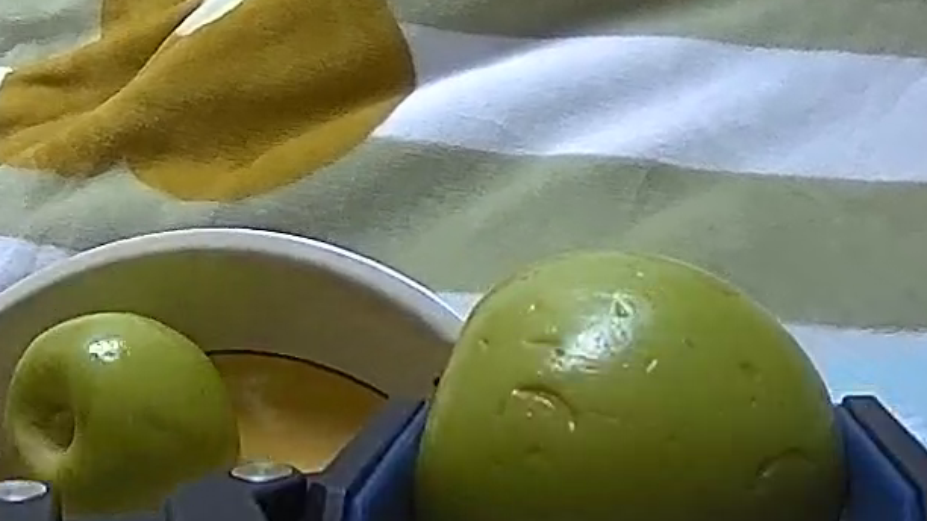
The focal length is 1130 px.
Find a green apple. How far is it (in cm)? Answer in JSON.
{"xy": [630, 467], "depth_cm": 10.9}
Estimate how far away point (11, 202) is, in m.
0.509
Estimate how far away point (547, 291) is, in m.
0.121
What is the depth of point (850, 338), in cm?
43.8
